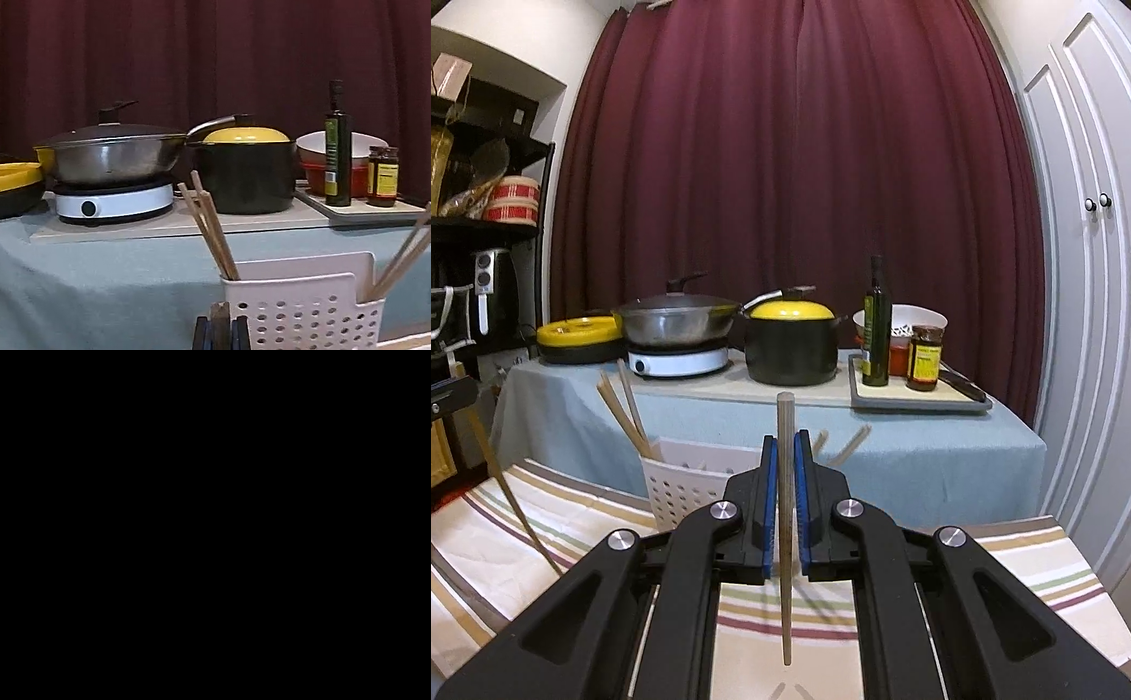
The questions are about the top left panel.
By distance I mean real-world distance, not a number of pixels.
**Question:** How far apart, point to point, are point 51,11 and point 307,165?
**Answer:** 89.0 centimeters.

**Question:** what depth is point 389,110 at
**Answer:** 113.8 centimeters.

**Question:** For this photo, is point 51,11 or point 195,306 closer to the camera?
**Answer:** Point 195,306.

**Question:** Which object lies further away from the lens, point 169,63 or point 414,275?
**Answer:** Point 169,63.

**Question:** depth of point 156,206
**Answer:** 74.2 centimeters.

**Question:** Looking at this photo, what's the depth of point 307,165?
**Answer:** 90.4 centimeters.

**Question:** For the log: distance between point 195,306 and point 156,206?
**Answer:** 23.4 centimeters.

